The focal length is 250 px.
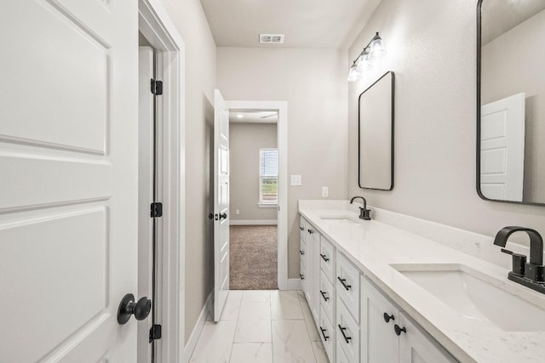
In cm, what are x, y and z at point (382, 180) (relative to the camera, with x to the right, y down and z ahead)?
(92, -1, 212)

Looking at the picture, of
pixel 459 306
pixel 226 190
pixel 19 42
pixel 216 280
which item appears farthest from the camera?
pixel 226 190

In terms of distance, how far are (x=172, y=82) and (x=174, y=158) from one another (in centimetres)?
47

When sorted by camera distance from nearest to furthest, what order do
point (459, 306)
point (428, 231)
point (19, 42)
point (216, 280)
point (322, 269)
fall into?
point (19, 42), point (459, 306), point (428, 231), point (322, 269), point (216, 280)

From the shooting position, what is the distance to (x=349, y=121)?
292 centimetres

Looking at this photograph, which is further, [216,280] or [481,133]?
[216,280]

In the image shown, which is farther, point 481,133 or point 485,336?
point 481,133

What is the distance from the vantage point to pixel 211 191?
2.70 m

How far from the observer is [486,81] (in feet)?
3.73

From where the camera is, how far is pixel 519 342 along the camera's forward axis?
0.58 meters

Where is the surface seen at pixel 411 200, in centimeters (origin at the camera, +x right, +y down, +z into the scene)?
(95, 13, 173)

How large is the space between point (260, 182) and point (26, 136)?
648cm

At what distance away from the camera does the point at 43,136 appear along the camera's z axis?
1.58 ft

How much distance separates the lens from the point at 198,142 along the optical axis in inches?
84.4

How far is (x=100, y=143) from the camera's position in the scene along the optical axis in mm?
644

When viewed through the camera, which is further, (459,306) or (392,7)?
(392,7)

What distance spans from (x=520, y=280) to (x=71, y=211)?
133 centimetres

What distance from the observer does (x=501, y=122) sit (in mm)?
1062

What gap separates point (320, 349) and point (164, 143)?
1838 millimetres

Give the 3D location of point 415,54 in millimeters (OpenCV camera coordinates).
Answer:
(950, -840, 1681)

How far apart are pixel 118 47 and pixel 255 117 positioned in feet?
18.2

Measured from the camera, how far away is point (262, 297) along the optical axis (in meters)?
2.74

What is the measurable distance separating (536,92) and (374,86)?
1448 millimetres
